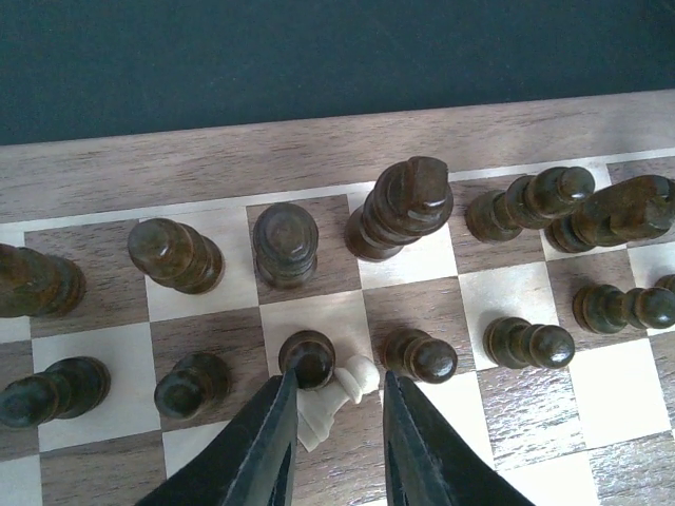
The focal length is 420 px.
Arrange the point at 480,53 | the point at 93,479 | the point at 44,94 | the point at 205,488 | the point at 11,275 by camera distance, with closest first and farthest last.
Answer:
the point at 205,488
the point at 11,275
the point at 93,479
the point at 44,94
the point at 480,53

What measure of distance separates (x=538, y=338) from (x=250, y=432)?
0.076 meters

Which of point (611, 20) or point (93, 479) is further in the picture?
point (611, 20)

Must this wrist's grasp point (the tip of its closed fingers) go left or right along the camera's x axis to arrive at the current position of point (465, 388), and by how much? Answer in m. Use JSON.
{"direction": "right", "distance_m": 0.037}

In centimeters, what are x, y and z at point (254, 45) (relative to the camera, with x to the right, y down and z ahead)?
(-3.2, -7.9, 15.5)

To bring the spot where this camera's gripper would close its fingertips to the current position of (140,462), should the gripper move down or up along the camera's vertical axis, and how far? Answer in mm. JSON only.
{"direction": "down", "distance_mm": 22}

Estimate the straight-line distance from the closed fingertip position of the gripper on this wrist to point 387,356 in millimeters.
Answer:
25

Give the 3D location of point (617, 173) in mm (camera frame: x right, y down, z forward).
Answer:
(96, -28, 141)

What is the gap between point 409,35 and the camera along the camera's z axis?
16.4 centimetres

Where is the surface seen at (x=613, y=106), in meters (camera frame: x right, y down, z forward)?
(0.097, -0.053, 0.145)

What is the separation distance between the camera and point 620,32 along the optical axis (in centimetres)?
17.8

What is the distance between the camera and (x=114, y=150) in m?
0.120

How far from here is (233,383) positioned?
0.379 ft

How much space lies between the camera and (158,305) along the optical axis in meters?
0.116

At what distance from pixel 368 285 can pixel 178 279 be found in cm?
5.5

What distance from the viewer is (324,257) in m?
0.124

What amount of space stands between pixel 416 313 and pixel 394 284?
0.036 feet

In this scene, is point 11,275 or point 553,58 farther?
point 553,58

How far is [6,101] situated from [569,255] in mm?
197

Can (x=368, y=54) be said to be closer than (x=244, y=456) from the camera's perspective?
No

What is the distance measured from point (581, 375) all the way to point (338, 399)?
80 mm

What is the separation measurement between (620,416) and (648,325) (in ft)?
0.125

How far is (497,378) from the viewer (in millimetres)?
125

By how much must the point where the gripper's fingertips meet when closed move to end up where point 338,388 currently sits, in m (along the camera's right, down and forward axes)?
(-0.001, 0.002, 0.012)

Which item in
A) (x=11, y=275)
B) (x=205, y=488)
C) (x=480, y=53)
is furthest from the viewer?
(x=480, y=53)

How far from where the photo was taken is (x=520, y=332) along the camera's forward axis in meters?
0.112

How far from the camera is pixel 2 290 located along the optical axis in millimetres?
85
